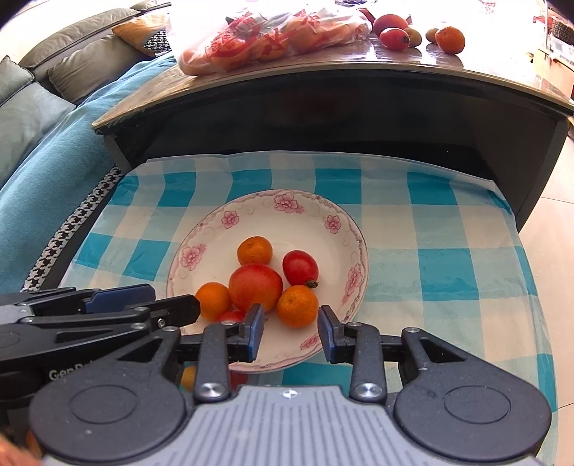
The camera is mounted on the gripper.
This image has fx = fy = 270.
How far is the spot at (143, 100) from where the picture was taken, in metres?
Approx. 0.267 m.

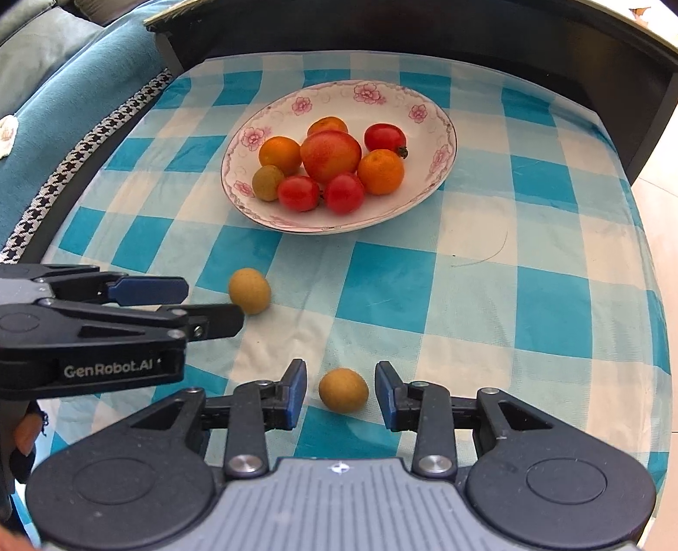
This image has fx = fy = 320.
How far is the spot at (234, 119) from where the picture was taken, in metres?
Approx. 0.323 m.

